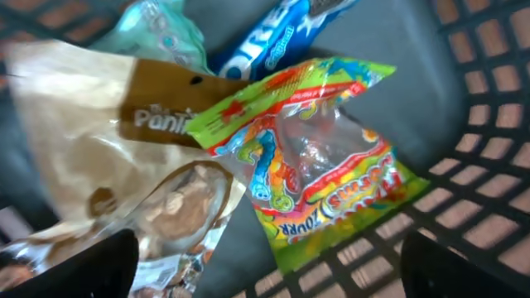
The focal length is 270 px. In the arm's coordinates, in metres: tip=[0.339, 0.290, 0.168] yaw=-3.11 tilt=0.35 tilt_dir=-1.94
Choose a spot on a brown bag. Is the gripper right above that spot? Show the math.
Brown bag: at (92, 141)
Spot straight below the gripper: (245, 179)
Gap right in the image ~ -0.085 m
Gap up in the image ~ 0.030 m
Image right, in the arm's axes = (cos(yaw), sin(yaw)) = (cos(-3.11), sin(-3.11)) = (-1.000, -0.032)
Image up, in the arm's axes = (-sin(yaw), cos(yaw)) = (0.032, -1.000)
Move = gap right * image right + gap up * image up = -0.085 * (-1.000, -0.032) + 0.030 * (0.032, -1.000) = (0.086, -0.027) m
New position = tip + move = (0.339, 0.290) + (0.086, -0.027) = (0.425, 0.263) m
Length of the move = sqrt(0.086**2 + (-0.027)**2) = 0.090 m
Lined up (within 0.02 m)? 0.090 >= 0.02, so no
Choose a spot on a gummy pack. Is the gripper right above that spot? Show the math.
Gummy pack: at (323, 175)
Spot straight below the gripper: (245, 179)
Gap right in the image ~ 0.058 m
Gap up in the image ~ 0.001 m
Image right, in the arm's axes = (cos(yaw), sin(yaw)) = (cos(-3.11), sin(-3.11)) = (-1.000, -0.032)
Image up, in the arm's axes = (-sin(yaw), cos(yaw)) = (0.032, -1.000)
Move = gap right * image right + gap up * image up = 0.058 * (-1.000, -0.032) + 0.001 * (0.032, -1.000) = (-0.058, -0.003) m
New position = tip + move = (0.339, 0.290) + (-0.058, -0.003) = (0.281, 0.287) m
Length of the move = sqrt((-0.058)**2 + (-0.003)**2) = 0.058 m
Lined up (within 0.02 m)? 0.058 >= 0.02, so no
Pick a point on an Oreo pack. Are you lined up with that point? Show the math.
Oreo pack: at (273, 41)
Spot straight below the gripper: (245, 179)
Gap right in the image ~ 0.019 m
Gap up in the image ~ 0.094 m
Image right, in the arm's axes = (cos(yaw), sin(yaw)) = (cos(-3.11), sin(-3.11)) = (-1.000, -0.032)
Image up, in the arm's axes = (-sin(yaw), cos(yaw)) = (0.032, -1.000)
Move = gap right * image right + gap up * image up = 0.019 * (-1.000, -0.032) + 0.094 * (0.032, -1.000) = (-0.016, -0.095) m
New position = tip + move = (0.339, 0.290) + (-0.016, -0.095) = (0.323, 0.195) m
Length of the move = sqrt((-0.016)**2 + (-0.095)**2) = 0.096 m
Lined up (within 0.02 m)? 0.096 >= 0.02, so no
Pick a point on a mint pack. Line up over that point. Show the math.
Mint pack: at (161, 29)
Spot straight below the gripper: (245, 179)
Gap right in the image ~ -0.052 m
Gap up in the image ~ 0.098 m
Image right, in the arm's axes = (cos(yaw), sin(yaw)) = (cos(-3.11), sin(-3.11)) = (-1.000, -0.032)
Image up, in the arm's axes = (-sin(yaw), cos(yaw)) = (0.032, -1.000)
Move = gap right * image right + gap up * image up = -0.052 * (-1.000, -0.032) + 0.098 * (0.032, -1.000) = (0.055, -0.096) m
New position = tip + move = (0.339, 0.290) + (0.055, -0.096) = (0.394, 0.194) m
Length of the move = sqrt(0.055**2 + (-0.096)**2) = 0.111 m
Already lined up (within 0.02 m)? 0.111 >= 0.02, so no
